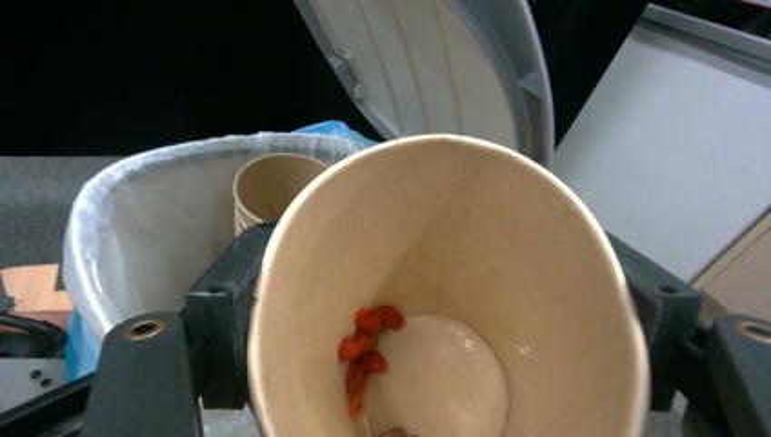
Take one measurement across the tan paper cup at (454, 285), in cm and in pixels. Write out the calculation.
True size ≈ 6.9 cm
Opposite edges: (260, 285), (624, 285)
Apparent size = 624 − 260 = 364 px
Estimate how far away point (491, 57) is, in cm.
12.5
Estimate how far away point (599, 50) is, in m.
1.295
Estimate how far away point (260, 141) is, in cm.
28.8
